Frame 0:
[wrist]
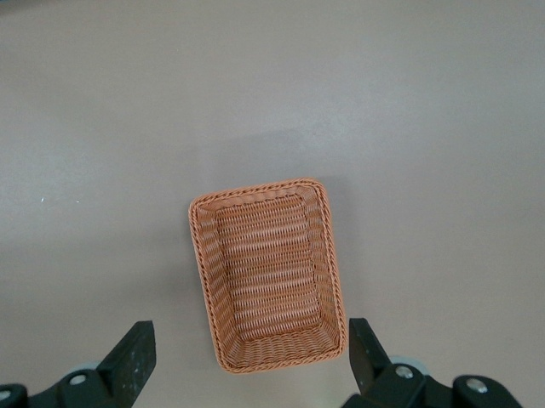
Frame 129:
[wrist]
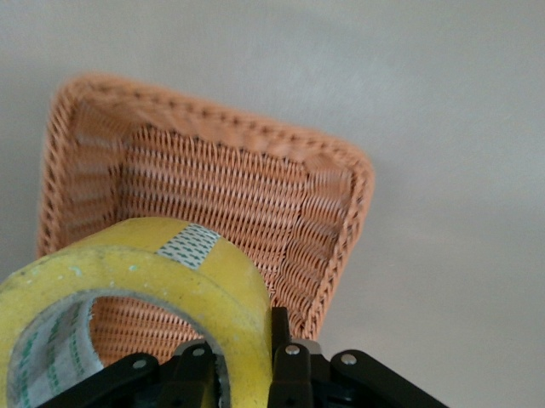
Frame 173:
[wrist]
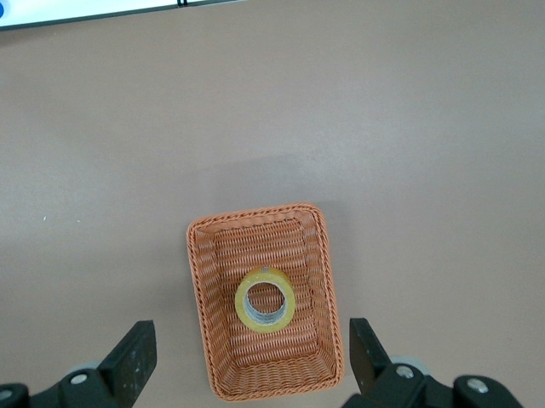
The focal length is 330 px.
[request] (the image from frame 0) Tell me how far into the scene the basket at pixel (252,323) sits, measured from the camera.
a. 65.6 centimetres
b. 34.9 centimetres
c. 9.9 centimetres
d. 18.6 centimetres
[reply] a
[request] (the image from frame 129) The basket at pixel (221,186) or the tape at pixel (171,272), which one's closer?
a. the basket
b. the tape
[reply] b
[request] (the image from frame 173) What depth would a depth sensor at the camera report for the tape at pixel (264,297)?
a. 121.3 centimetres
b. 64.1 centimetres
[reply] b
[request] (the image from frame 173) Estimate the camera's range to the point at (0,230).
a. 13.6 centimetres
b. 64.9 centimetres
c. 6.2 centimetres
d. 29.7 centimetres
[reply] b
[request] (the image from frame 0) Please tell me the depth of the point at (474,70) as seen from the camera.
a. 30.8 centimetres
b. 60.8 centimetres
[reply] b
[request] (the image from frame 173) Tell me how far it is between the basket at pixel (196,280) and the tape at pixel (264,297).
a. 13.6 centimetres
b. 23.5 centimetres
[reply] a
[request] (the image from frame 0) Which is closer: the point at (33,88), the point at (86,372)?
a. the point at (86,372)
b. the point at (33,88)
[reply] a
